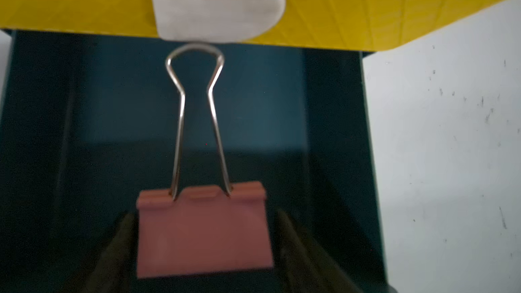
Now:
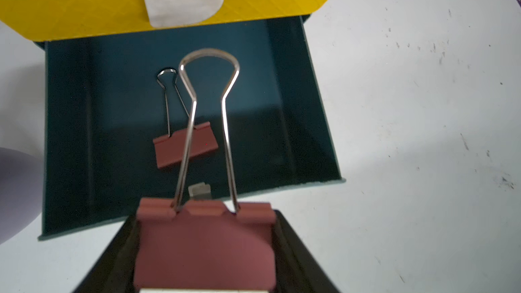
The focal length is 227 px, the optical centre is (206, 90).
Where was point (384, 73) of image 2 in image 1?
[421, 121]
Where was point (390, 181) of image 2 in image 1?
[410, 250]
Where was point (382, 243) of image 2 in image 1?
out of view
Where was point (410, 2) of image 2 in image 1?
[460, 43]
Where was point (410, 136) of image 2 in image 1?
[441, 201]
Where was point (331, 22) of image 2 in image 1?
hidden
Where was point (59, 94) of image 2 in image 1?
[25, 98]
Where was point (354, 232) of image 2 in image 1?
out of view
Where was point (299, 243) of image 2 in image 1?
on the gripper
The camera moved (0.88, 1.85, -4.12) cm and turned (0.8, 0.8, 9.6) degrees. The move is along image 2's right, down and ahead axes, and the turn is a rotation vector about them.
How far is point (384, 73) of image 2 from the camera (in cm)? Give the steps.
In image 1: (421, 121)
Lens distortion: small
Corrected for the turn = (421, 121) rotated by (-0.8, -0.8, -9.6) degrees = (418, 88)
Parallax in x = 418 - 384 = 34 px
Pixels from centre = 418 - 206 = 212 px
Depth = (focal length * move right - pixels from centre * move ahead) / parallax = (227 * 0.88 - 212 * (-4.12)) / 34 = (199.76 - (-873.44)) / 34 = 1073.2 / 34 = 31.6 cm
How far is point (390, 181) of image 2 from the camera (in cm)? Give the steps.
In image 1: (410, 250)
Lens distortion: small, but non-square pixels can throw off triangulation
Depth ~ 28.6 cm
